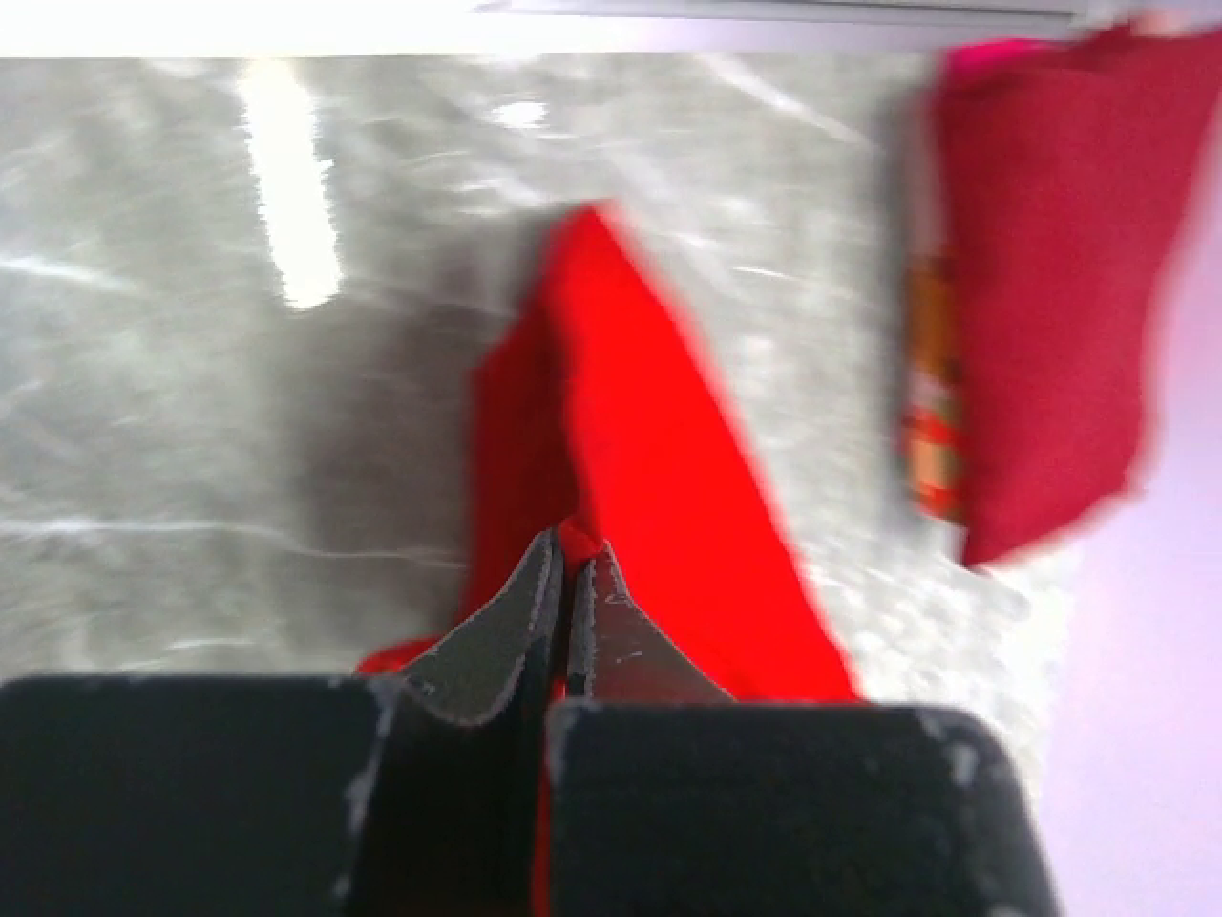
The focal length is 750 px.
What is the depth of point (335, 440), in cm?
27.4
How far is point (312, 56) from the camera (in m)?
0.24
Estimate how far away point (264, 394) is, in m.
0.26
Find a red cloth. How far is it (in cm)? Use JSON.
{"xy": [1072, 144], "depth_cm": 32.5}
